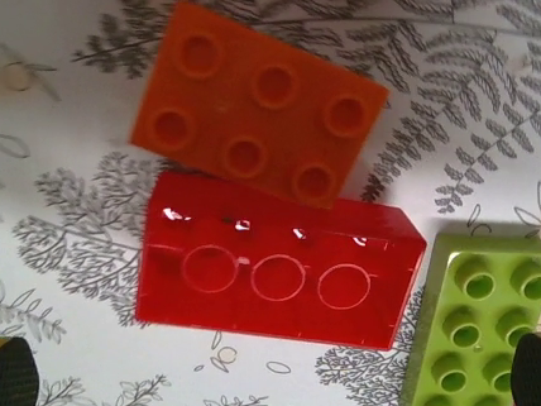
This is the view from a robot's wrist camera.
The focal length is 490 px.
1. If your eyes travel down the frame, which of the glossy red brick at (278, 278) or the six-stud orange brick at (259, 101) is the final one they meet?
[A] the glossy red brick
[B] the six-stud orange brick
[A] the glossy red brick
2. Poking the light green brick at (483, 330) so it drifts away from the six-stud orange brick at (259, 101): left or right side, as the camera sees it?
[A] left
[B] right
[A] left
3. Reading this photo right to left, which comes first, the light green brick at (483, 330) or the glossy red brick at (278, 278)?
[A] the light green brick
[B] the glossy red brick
[A] the light green brick
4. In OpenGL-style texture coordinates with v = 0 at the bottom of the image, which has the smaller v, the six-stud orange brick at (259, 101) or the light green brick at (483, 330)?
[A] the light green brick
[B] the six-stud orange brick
[A] the light green brick
